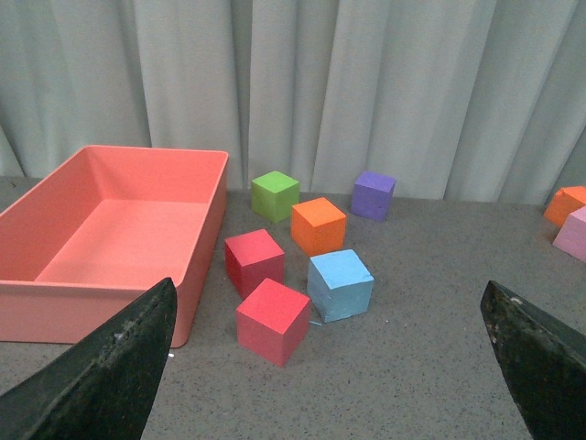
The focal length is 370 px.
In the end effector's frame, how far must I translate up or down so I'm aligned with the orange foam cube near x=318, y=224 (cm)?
19.6 cm down
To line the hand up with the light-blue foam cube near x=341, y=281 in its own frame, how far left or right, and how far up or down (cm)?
4.7 cm to the right; 20.5 cm down
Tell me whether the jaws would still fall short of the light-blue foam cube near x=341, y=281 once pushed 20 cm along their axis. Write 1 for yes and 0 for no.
1
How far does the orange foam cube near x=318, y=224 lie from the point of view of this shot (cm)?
53.0 cm
